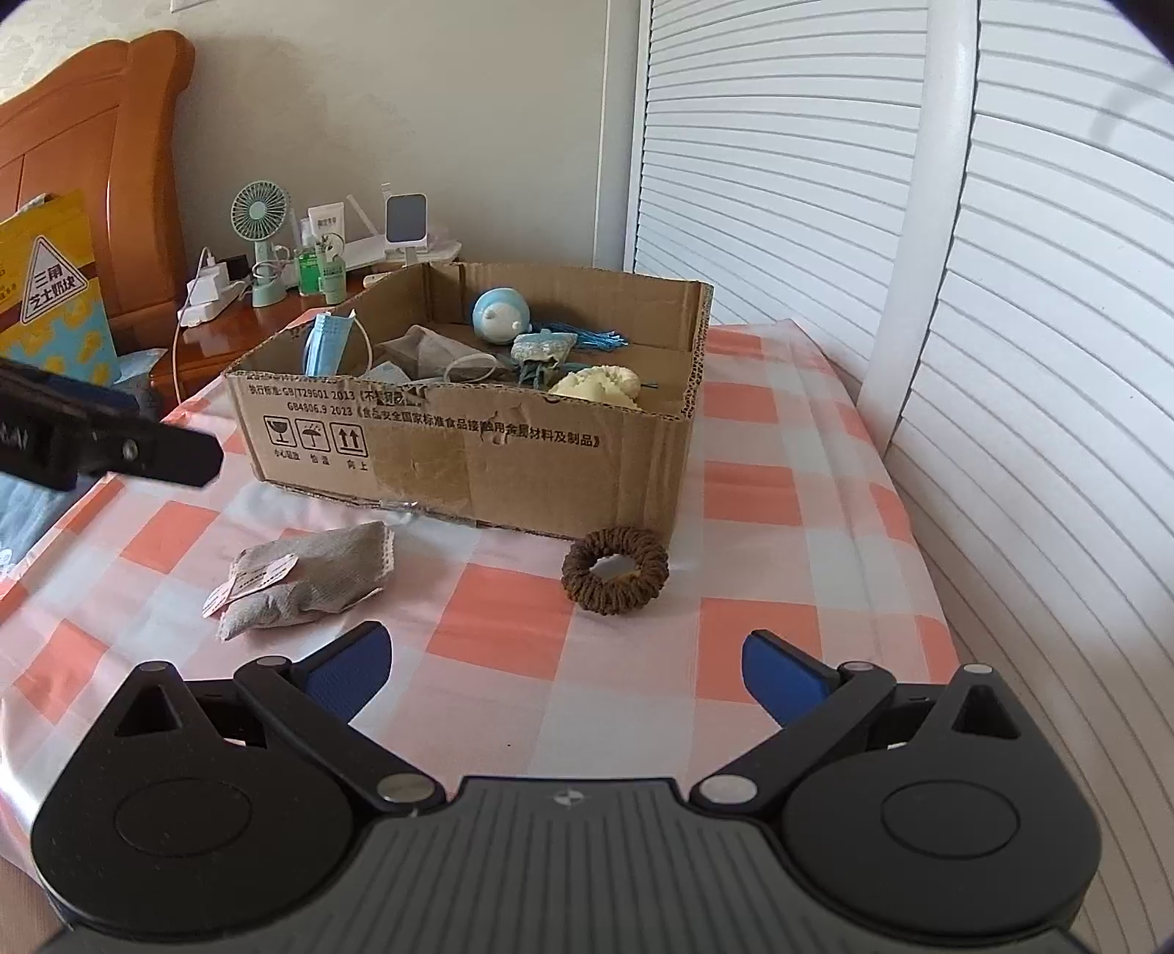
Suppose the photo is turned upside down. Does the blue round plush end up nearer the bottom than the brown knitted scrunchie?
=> yes
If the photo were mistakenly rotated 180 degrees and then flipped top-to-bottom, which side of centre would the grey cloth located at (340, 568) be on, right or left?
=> right
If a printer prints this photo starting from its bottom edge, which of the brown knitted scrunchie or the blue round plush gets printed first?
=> the brown knitted scrunchie
